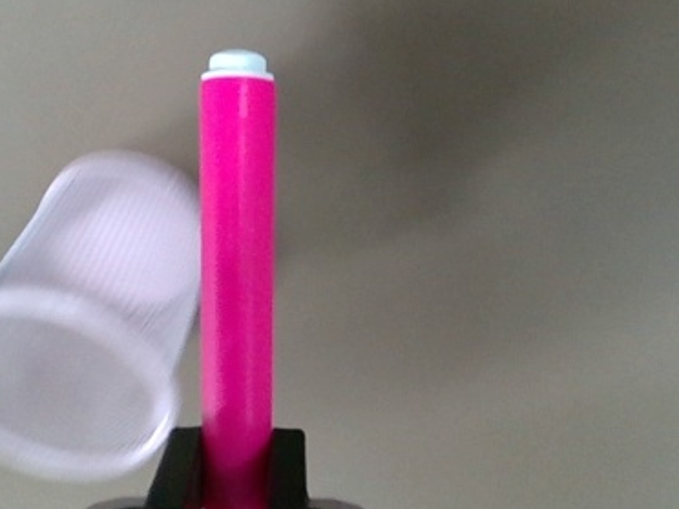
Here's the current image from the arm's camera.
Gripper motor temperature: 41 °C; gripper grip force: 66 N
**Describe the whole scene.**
A gripper with black fingers holds a bright pink marker-like stick with a pale end. A whitish, translucent cup lies on its side to the left, slightly blurred. The surface beneath is plain grey-beige with soft shadows.

**The surface at 229,482 and the surface at 250,41: which one is nearer to the camera? Tell me briefly.**
The surface at 229,482, by the look of it.

**Of the surface at 632,497 and the pink marker at 234,276, which sits deeper in the scene? Tell me briefly.**
Probably the surface at 632,497.

**Which is the more faraway one, the surface at 641,325 or the surface at 260,265? Tell me briefly.**
Farther: the surface at 641,325

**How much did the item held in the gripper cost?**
Can't tell from the photo.

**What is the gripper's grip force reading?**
66 N

**How far back from the lens is the surface at 650,0 in m? Tell me briefly.**
About 0.242m.

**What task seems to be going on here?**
Possibly putting a marker in a cup.

